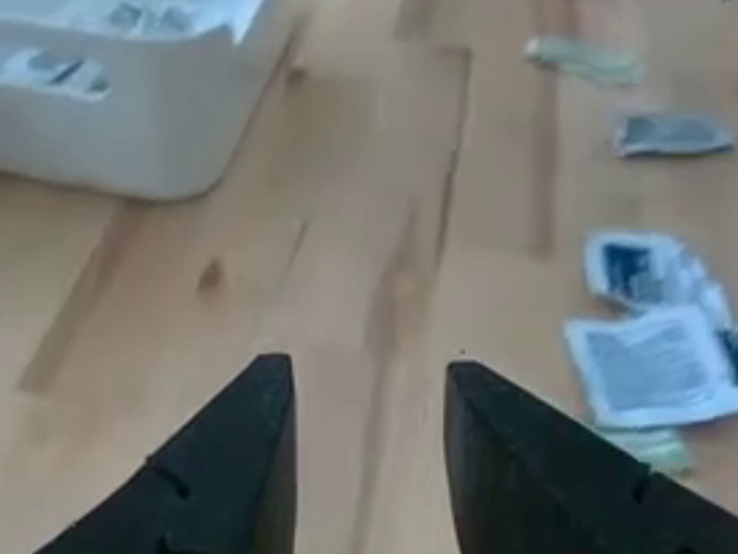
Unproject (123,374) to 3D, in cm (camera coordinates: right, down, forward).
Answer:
(-8.8, 3.5, 30.8)

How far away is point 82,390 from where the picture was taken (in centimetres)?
30.1

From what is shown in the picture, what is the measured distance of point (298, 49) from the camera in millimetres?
472

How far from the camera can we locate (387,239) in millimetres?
371

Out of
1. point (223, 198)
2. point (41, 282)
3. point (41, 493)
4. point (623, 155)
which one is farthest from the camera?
point (623, 155)

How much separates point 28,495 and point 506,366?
172mm

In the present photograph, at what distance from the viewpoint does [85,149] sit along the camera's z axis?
35.1cm

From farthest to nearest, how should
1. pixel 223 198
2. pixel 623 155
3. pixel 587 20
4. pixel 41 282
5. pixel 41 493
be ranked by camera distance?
pixel 587 20, pixel 623 155, pixel 223 198, pixel 41 282, pixel 41 493

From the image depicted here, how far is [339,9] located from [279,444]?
1.511 ft

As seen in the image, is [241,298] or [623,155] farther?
[623,155]

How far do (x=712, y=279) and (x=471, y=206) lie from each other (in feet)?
0.337

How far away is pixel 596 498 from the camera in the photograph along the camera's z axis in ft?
0.238

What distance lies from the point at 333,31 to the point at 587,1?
0.544ft

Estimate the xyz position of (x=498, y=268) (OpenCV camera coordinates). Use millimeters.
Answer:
(52, -4, 365)

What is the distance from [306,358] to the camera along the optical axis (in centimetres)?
32.1

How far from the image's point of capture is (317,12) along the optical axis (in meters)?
0.504

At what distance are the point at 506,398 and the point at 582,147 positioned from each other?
0.355 meters

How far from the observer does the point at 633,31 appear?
1.713ft

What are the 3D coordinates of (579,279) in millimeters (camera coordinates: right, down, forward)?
(85, 1, 364)

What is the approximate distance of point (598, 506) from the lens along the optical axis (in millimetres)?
72

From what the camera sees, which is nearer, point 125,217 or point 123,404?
point 123,404

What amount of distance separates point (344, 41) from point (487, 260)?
182 millimetres
